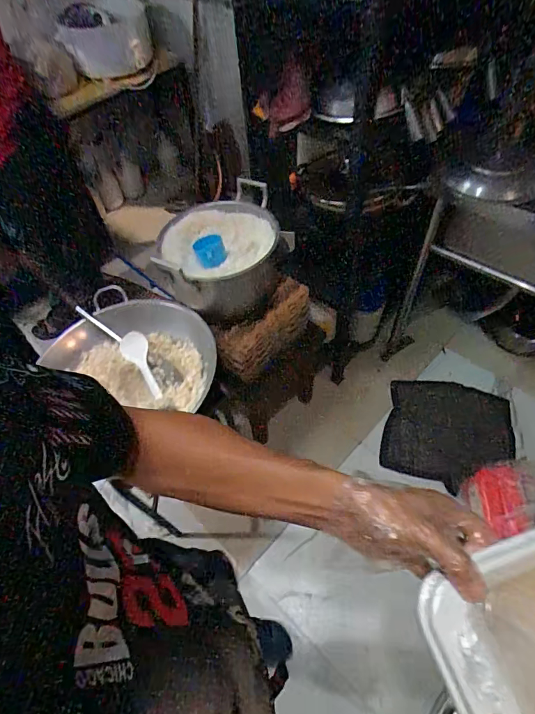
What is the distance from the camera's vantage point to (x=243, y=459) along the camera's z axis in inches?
15.96

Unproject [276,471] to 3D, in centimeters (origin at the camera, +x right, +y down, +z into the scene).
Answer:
(0.8, 10.9, 39.7)

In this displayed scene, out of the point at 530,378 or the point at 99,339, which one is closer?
the point at 99,339

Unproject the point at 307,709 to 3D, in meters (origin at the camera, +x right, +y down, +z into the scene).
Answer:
(0.116, 1.020, 1.201)

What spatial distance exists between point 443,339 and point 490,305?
0.208 metres

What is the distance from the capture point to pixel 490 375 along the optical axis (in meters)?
1.521

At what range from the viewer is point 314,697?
1.212 m

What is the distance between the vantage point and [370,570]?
52.13 inches

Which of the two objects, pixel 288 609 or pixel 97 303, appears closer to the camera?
pixel 97 303

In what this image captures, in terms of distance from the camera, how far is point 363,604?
4.234 ft

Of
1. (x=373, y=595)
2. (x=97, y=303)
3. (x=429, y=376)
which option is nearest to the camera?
(x=97, y=303)

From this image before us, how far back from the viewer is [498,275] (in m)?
1.279

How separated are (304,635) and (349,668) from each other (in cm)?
15.1

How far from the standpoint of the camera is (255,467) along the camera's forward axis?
401 mm

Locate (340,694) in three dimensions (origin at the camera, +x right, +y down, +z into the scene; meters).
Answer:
(0.211, 0.975, 1.200)

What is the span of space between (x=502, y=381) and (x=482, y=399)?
0.106m

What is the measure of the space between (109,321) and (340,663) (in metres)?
1.216

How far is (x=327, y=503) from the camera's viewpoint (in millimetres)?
375

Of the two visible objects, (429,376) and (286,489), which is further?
(429,376)

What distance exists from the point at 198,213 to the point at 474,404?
1.228 metres

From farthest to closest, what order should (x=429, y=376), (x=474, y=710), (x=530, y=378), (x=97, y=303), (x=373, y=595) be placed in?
(x=429, y=376) > (x=530, y=378) > (x=373, y=595) > (x=97, y=303) > (x=474, y=710)

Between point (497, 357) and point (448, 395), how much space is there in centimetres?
24.3

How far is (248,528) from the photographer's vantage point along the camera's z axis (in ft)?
4.613
